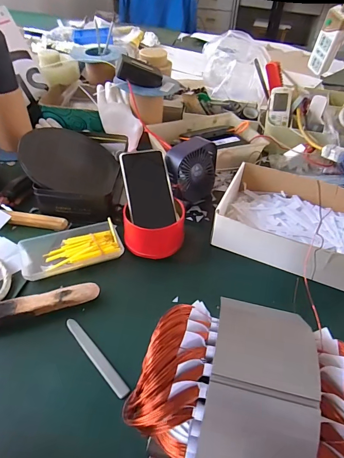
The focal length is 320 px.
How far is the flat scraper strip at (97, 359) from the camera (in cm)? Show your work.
Endpoints: (68, 319), (126, 396)
Actual size ~ 12.3 cm
Size in pixels = sqrt((126 - 68)**2 + (396 - 319)**2) = 96 px
Depth = focal length * actual size / size in pixels = 320 * 12.3 / 96 = 41.0 cm
